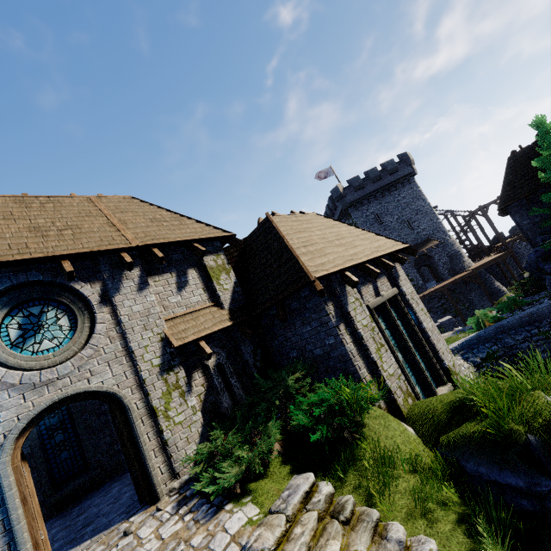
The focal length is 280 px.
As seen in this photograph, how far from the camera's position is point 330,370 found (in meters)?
7.83

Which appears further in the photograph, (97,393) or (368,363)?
(368,363)

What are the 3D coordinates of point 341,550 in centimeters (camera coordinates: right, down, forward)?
(92, 386, 386)

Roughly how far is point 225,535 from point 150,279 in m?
6.16

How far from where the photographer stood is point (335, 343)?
7.52 meters

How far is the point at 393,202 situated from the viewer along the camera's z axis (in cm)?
3641

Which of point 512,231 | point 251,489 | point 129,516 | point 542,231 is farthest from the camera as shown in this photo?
point 512,231

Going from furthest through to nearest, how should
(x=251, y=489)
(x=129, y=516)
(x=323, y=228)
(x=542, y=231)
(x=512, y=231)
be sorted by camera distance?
(x=512, y=231) → (x=542, y=231) → (x=323, y=228) → (x=129, y=516) → (x=251, y=489)

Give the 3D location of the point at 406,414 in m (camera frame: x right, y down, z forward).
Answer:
(3.47, 3.68, 7.29)

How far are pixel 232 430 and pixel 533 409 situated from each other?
562 centimetres

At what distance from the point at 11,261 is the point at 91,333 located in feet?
7.27

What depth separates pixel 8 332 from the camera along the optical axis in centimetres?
586

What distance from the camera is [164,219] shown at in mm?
9648

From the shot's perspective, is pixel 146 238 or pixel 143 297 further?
pixel 146 238

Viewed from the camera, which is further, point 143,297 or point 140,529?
point 143,297

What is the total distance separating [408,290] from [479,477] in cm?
677

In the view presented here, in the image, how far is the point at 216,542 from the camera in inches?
163

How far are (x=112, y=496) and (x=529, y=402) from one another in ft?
33.6

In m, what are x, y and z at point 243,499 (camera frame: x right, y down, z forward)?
(-0.57, 3.97, 4.87)

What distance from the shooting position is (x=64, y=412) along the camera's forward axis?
10125 millimetres

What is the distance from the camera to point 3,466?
4.80 metres

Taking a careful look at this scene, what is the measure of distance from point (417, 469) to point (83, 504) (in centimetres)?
974

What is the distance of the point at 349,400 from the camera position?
573cm
